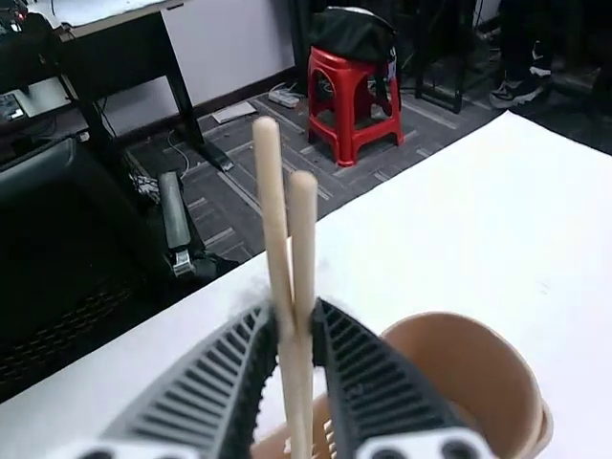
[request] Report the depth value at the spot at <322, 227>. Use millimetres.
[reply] 451
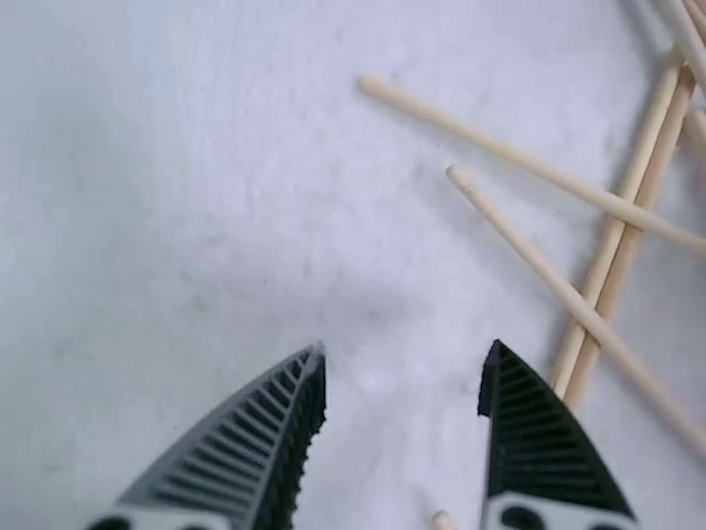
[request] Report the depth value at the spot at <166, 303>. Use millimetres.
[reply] 159
